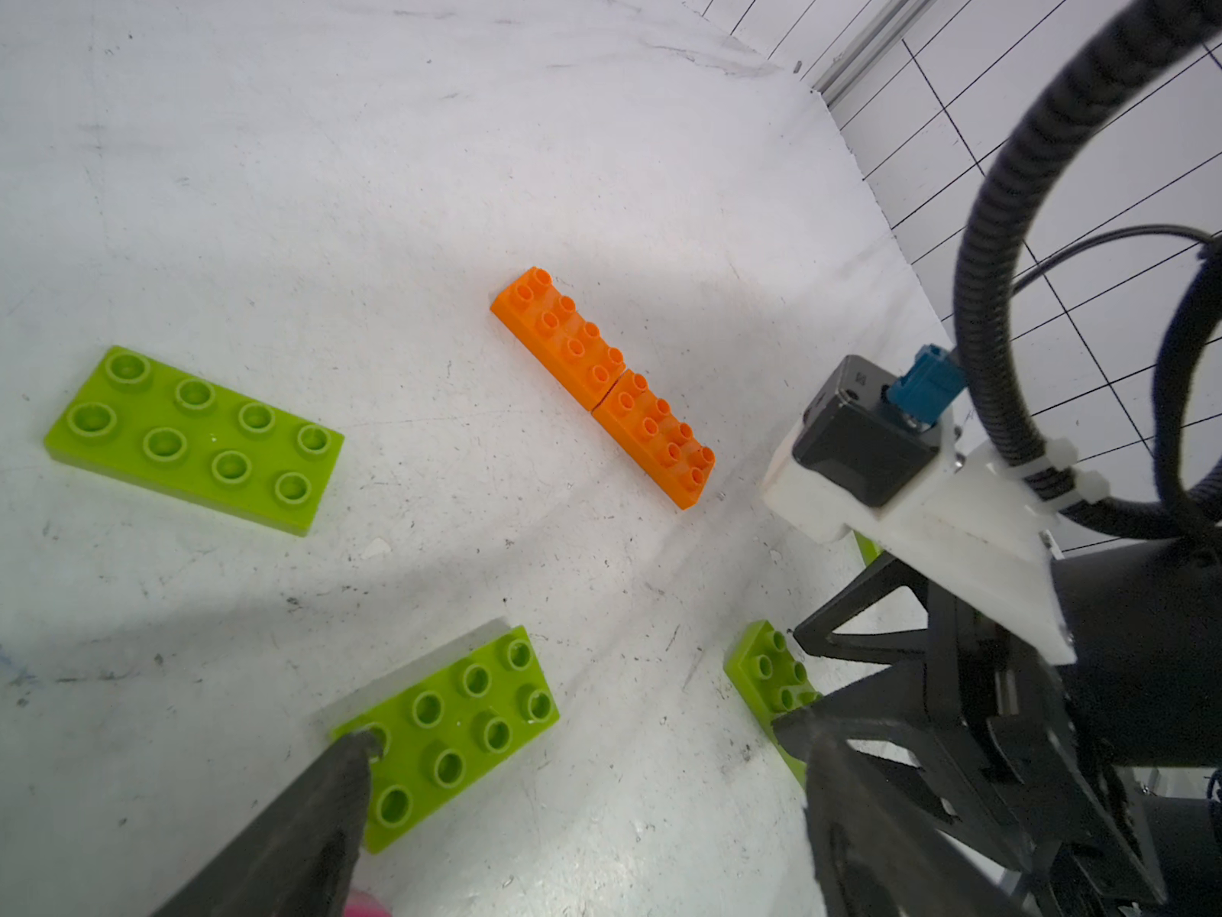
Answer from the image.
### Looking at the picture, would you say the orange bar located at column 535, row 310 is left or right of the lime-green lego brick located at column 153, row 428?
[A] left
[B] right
B

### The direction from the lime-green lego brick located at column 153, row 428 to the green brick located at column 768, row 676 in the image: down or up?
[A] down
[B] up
A

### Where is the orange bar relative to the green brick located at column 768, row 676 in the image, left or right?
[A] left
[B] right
A

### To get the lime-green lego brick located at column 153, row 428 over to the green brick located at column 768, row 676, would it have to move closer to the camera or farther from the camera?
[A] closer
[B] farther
B

